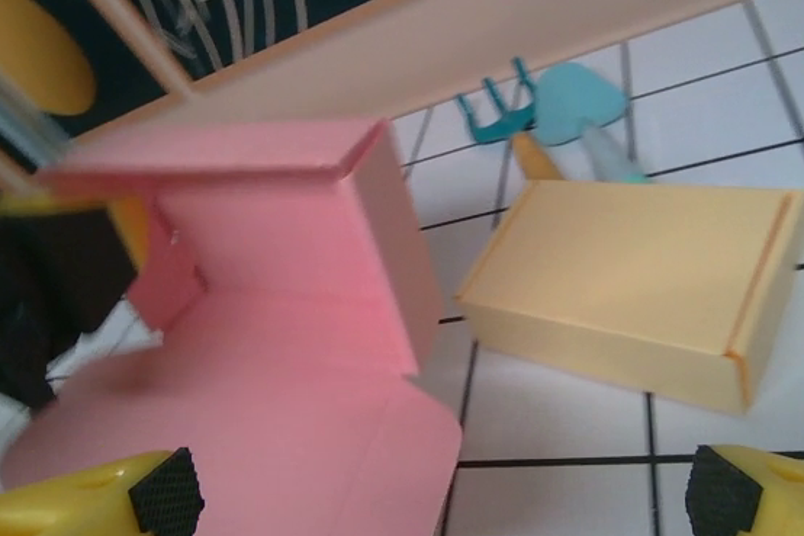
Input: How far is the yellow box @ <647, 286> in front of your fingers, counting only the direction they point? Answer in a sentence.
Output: Moving straight along its axis, the tool tip reaches the level of the yellow box @ <647, 286> after 17.0 centimeters.
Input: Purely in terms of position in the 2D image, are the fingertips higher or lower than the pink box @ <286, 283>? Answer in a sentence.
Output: In the 2D image, the fingertips appear lower than the pink box @ <286, 283>.
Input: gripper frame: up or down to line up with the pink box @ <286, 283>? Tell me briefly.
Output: The gripper should go down.
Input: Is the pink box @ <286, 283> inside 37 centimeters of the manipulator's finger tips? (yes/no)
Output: yes
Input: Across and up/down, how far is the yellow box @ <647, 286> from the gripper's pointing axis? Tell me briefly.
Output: Shift 10.1 centimeters right and 5.6 centimeters down.
